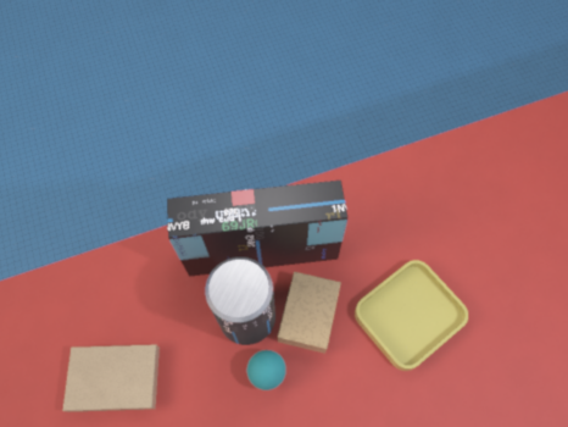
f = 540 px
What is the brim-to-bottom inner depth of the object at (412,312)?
14mm
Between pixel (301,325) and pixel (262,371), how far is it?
68mm
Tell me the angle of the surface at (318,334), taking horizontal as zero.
0°
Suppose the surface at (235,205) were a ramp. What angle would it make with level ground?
0°
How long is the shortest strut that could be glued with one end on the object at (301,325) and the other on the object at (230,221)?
18mm
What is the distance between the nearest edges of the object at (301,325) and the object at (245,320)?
9mm
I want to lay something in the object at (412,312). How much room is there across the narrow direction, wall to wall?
89mm
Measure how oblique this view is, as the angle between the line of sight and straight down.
25°
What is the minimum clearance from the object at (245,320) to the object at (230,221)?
26mm
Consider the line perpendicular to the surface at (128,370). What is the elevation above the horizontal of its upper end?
90°
